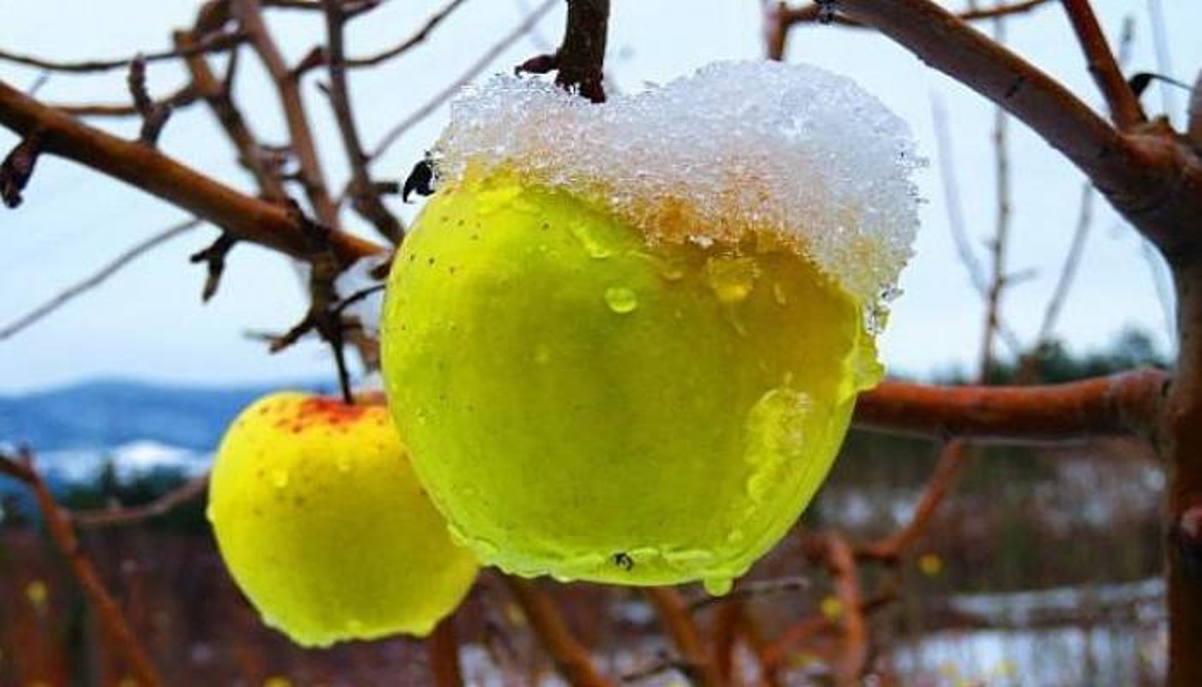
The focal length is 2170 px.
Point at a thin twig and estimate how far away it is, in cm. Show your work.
Pixel: (998, 224)
Edges: (984, 382), (1005, 21)
Apparent span = √((1005 - 984)² + (382 - 21)²) = 362 px
True span ≈ 12.9 cm
Distance from the camera = focal length · true span / apparent span = 2170 · 12.9 / 362 = 77.3 cm
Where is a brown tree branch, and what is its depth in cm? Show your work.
Pixel: (1020, 407)
Edges: (855, 414), (1161, 401)
Apparent span = √((1161 - 855)² + (414 - 401)²) = 306 px
True span ≈ 6.0 cm
Distance from the camera = focal length · true span / apparent span = 2170 · 6.0 / 306 = 42.5 cm
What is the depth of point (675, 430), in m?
0.290
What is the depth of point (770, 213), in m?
0.294
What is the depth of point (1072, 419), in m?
0.417
